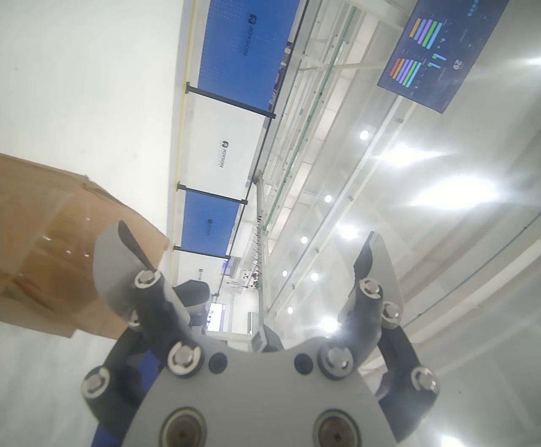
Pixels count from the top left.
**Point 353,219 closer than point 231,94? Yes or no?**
no

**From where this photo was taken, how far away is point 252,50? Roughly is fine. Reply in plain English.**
233 centimetres from the camera.

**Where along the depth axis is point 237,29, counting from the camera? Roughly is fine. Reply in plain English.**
It's about 222 centimetres away.

